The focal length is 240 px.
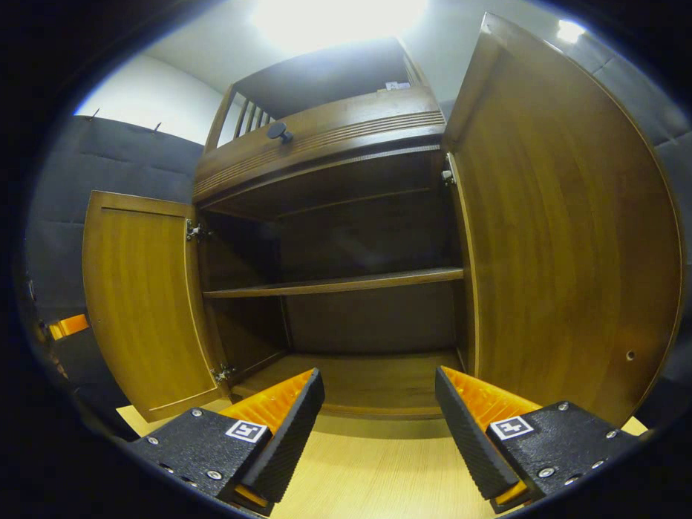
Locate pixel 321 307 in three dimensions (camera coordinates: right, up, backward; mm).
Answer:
(-73, -161, -688)

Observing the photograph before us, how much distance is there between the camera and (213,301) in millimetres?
467

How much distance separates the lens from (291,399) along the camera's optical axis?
10.6 centimetres

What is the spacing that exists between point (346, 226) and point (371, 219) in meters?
0.073

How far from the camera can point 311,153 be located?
342 millimetres

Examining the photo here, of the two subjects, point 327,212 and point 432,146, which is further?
point 327,212

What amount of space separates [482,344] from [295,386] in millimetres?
233

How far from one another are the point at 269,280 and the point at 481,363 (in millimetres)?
587

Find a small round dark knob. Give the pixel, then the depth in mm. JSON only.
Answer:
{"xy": [278, 130], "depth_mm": 337}

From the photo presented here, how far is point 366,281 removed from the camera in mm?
317

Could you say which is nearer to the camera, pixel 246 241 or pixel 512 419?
pixel 512 419

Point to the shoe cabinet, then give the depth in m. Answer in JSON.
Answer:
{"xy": [317, 151], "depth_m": 0.339}

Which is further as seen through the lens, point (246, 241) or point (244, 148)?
point (246, 241)

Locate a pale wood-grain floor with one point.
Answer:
(376, 482)

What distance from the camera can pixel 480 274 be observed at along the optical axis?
0.241 meters

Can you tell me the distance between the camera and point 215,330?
45.8 cm

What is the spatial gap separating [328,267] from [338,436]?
478 mm

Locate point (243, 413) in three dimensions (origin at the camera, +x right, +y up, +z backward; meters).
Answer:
(-0.052, -0.081, -0.082)

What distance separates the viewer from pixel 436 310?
1.924ft

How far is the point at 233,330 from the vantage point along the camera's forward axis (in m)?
0.510
